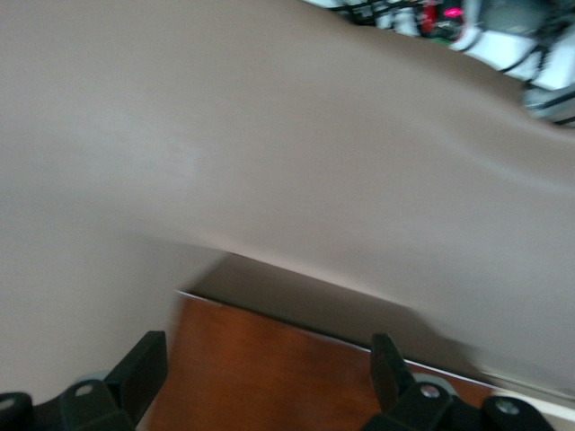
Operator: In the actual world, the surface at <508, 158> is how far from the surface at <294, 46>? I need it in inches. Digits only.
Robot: 12.9
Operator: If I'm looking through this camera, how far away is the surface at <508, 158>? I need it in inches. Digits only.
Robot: 18.5
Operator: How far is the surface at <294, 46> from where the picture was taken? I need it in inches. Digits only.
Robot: 18.3
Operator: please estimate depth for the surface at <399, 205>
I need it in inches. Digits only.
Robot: 18.6
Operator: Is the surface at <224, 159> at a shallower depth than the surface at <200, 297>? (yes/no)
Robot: no
